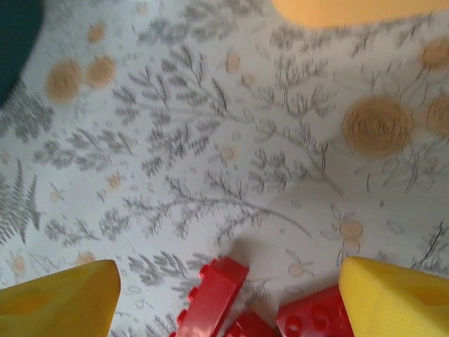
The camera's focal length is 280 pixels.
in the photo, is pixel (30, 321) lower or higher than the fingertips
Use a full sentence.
In the photo, pixel (30, 321) appears lower than the fingertips.
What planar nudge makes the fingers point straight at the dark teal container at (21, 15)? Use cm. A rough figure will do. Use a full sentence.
Centering the claw on the dark teal container at (21, 15) means moving it 18 cm to the left and 9 cm up.
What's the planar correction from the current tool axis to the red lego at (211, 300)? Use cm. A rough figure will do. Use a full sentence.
The alignment correction needed for the red lego at (211, 300) in the gripper frame is 1 cm to the left and 6 cm down.
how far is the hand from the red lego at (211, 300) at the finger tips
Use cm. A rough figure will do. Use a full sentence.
The red lego at (211, 300) is located 8 cm from the end effector's fingertips.
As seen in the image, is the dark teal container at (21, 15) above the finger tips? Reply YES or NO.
YES.
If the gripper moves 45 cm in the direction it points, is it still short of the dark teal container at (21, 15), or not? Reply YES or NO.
NO
